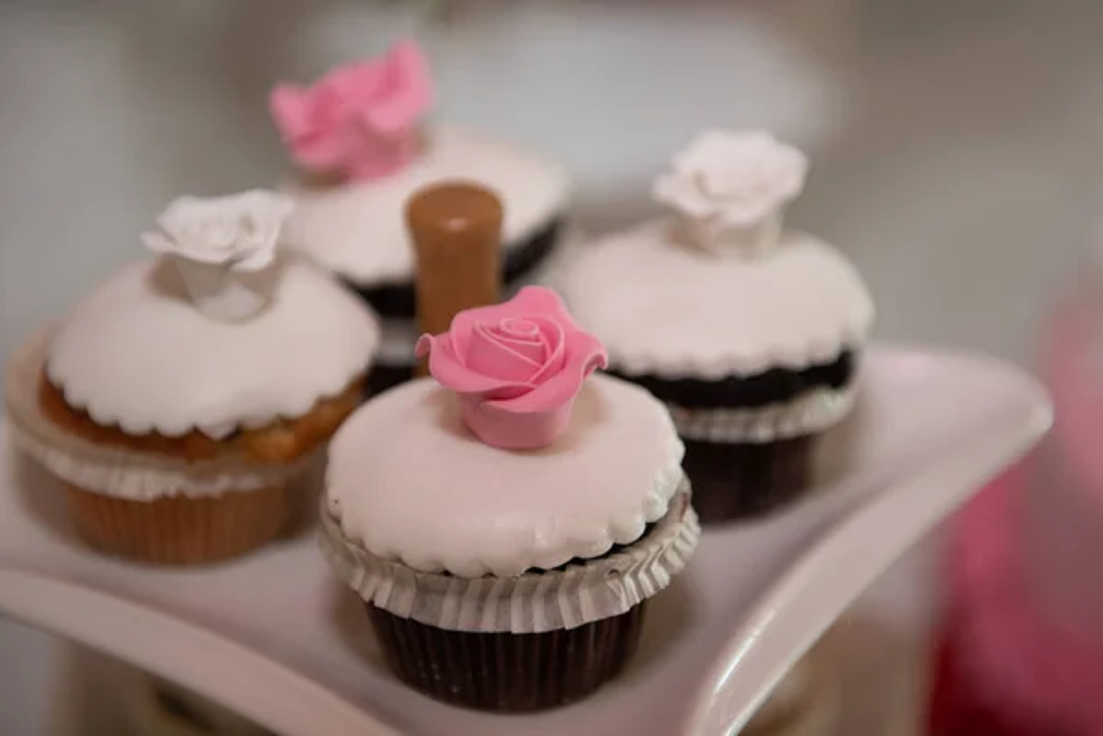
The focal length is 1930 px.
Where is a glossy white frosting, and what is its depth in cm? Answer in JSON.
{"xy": [499, 490], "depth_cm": 35.0}
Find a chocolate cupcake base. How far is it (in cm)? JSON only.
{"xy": [510, 661], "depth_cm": 36.6}
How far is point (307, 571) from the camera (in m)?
0.415
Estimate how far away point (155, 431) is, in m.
0.387
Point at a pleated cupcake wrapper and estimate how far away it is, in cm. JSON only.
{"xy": [526, 589], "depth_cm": 35.3}
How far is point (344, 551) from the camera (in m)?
0.365
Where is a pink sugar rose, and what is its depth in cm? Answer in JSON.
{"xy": [515, 367], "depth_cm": 35.6}
